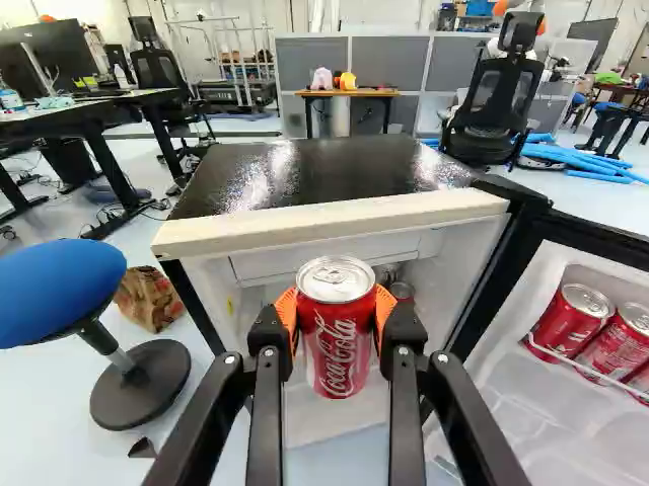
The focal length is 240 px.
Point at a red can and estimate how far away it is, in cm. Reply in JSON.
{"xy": [326, 328], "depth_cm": 14.5}
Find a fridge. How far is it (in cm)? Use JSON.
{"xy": [481, 245], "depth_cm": 37.3}
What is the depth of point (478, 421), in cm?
9.2
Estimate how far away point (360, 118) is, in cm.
290.0
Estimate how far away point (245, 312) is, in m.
0.462
